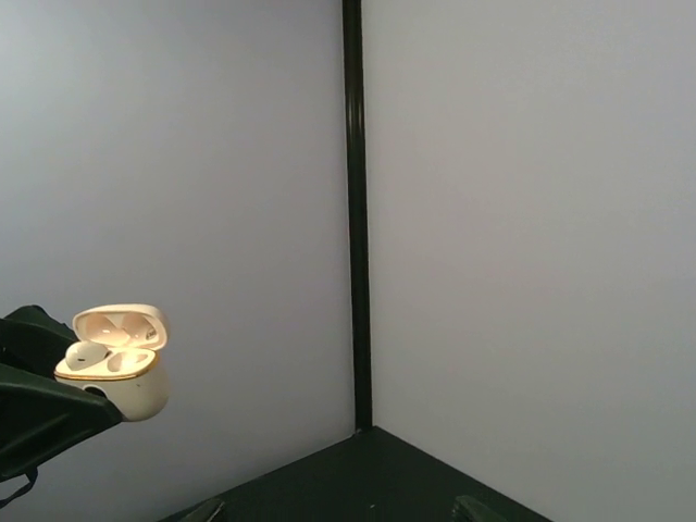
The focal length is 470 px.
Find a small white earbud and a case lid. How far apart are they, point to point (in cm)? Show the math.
Small white earbud: pixel (85, 353), depth ≈ 21.8 cm
Case lid: pixel (114, 325), depth ≈ 23.2 cm
Difference in the image plane ≈ 1.4 cm
Depth difference = 23.2 − 21.8 = 1.4 cm
Total distance = √(difference in the image plane² + depth difference²) = √(1.4² + 1.4²) = 2.0 cm
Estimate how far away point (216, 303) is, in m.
0.832
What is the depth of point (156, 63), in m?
0.735
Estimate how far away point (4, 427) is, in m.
0.226
